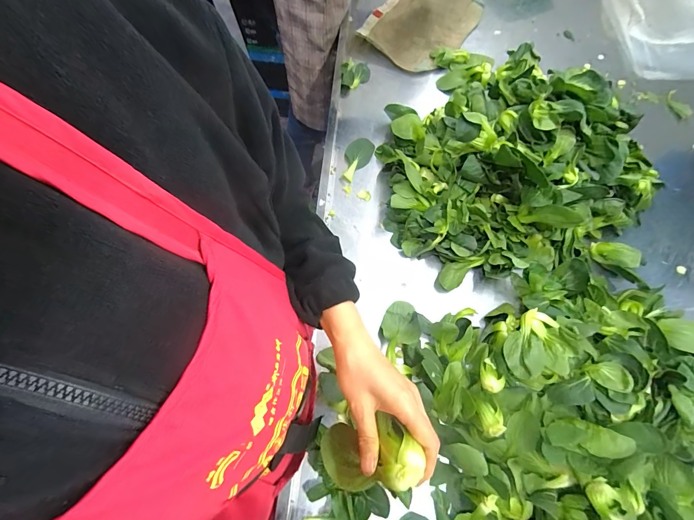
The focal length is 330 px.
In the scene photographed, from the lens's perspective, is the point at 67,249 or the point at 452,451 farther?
the point at 452,451

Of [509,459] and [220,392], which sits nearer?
[220,392]

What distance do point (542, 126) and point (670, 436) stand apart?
1.629ft

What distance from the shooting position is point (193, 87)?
0.644 ft

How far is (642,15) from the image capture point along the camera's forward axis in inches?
37.04

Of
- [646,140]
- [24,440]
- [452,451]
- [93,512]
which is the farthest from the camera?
[646,140]

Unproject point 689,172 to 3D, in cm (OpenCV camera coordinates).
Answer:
(76.8, -19.7, 74.3)

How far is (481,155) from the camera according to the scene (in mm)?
603

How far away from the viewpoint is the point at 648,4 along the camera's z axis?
0.94m

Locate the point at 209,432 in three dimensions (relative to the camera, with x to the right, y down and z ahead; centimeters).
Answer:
(-8.5, 10.7, 20.6)

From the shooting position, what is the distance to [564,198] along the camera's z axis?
23.07 inches

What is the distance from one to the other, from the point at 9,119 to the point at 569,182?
71.8 cm

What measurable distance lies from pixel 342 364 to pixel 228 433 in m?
0.14

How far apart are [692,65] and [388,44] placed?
81.1 centimetres

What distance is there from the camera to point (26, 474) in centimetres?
13.5

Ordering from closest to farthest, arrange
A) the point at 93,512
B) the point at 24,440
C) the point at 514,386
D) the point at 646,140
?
the point at 24,440
the point at 93,512
the point at 514,386
the point at 646,140

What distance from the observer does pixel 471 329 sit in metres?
0.52

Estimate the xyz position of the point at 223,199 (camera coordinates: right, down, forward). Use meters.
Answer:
(-0.083, -0.041, 0.222)

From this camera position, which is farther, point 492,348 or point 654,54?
point 654,54

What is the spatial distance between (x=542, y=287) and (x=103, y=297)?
0.61m

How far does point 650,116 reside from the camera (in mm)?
794

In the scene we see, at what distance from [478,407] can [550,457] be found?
97 millimetres

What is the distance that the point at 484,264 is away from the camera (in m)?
0.61
